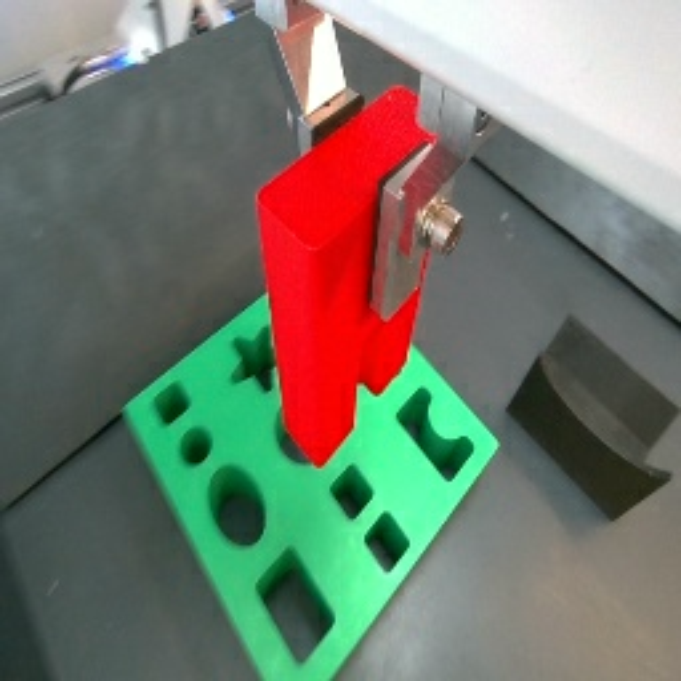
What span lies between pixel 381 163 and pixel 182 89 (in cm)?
43.8

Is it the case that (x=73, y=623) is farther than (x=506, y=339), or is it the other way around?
(x=506, y=339)

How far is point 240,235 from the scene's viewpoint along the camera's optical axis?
0.469 m

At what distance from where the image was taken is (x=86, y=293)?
1.356ft

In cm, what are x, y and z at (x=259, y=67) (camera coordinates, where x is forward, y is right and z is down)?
(51.6, -9.1, -25.8)

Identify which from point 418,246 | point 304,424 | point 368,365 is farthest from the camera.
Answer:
point 368,365

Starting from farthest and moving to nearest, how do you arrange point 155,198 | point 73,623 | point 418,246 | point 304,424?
point 155,198 → point 73,623 → point 304,424 → point 418,246

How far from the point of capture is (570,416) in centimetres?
37.2

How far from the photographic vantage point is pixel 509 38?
0.221ft

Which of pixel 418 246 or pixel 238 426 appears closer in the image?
pixel 418 246

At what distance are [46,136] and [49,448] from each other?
0.789 ft

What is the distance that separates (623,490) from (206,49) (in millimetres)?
563

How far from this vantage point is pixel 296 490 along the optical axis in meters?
0.332

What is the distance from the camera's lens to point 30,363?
389 millimetres

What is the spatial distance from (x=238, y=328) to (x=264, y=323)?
0.026 m

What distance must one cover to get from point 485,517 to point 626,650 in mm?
128

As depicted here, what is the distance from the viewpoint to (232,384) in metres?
0.372

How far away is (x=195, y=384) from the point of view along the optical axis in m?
0.370

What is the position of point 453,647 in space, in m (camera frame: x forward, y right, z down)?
(0.332, 0.097, 0.184)

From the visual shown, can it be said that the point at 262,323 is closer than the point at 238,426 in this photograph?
No

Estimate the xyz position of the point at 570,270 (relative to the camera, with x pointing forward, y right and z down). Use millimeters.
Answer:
(530, 305, -71)

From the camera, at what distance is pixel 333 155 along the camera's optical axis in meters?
0.131

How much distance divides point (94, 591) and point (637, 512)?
486mm
